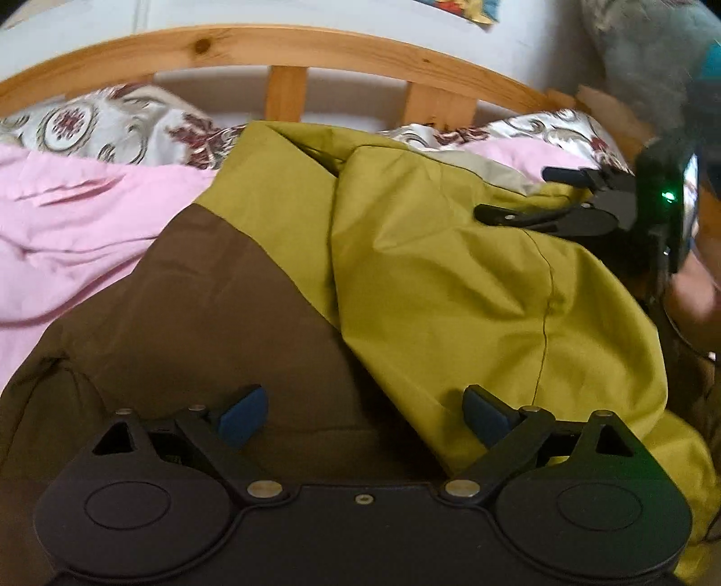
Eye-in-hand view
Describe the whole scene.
A large piece of yellow-green and dark brown fabric is heaped on a bed, with pink bedding and patterned white fabric behind it. A curved headboard stands against a pale wall at the back. Black gripper parts with blue pads fill the bottom edge, and another black device with a small green light is held at the right.
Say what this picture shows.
A rumpled yellow-green and brown piece of fabric, possibly a garment, lies on a bed in front of a gripper's black jaws, with another black device at the right.
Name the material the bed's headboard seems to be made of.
Light-coloured wood
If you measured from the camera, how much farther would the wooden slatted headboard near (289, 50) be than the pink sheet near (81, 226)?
12.0 cm
